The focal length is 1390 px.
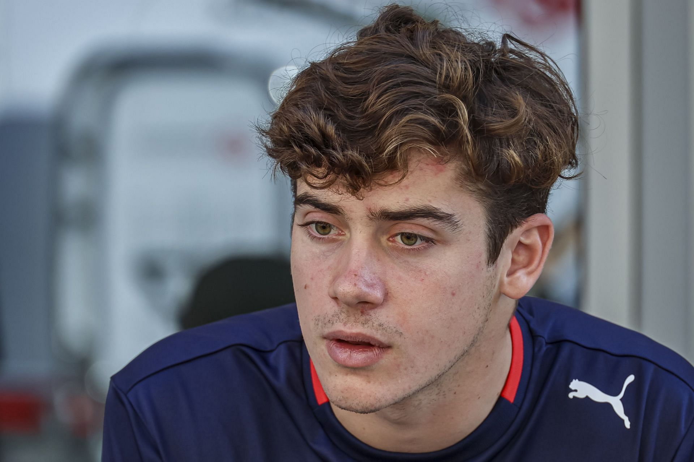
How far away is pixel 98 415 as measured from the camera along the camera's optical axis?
5551mm

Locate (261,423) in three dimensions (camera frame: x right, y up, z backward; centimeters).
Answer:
(-19, -44, -315)

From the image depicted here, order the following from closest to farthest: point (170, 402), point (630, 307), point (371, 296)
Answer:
1. point (371, 296)
2. point (170, 402)
3. point (630, 307)

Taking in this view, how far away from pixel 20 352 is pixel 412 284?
3.11 meters

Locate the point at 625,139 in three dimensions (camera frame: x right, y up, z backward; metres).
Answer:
(1.01, 0.33, -5.08)

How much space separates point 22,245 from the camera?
542 cm

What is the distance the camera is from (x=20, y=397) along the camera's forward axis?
5523mm

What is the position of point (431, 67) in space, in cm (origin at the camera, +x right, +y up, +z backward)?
(18, 34, -288)

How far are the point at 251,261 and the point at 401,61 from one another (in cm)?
256

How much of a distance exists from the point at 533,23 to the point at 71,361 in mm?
2212

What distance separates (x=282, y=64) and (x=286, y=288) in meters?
0.89

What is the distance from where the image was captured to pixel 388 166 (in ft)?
8.82

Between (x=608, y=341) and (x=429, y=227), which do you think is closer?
(x=429, y=227)

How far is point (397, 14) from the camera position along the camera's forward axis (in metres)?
3.29

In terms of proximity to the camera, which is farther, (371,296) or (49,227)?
(49,227)

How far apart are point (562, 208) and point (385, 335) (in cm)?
273

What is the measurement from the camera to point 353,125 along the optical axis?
280 cm

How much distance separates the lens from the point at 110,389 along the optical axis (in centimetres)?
320

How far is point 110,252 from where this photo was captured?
539cm

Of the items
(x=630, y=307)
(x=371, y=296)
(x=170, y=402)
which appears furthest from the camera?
(x=630, y=307)

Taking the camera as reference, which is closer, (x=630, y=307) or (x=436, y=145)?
(x=436, y=145)

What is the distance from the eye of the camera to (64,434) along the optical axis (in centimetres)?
559

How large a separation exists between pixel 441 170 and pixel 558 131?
516 millimetres
